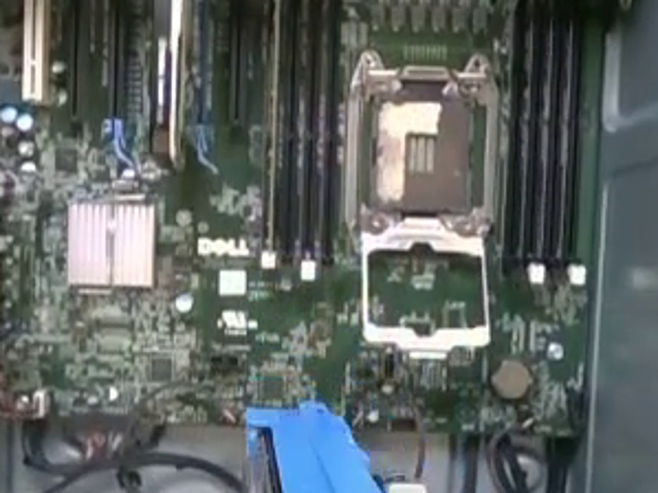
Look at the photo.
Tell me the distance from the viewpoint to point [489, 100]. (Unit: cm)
46.9cm
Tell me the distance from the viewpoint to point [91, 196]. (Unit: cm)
44.7cm
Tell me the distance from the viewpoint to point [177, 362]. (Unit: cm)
44.9cm
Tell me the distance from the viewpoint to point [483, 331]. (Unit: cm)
43.4cm
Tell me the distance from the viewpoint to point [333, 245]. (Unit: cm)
45.7cm
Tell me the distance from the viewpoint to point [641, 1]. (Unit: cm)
45.1cm
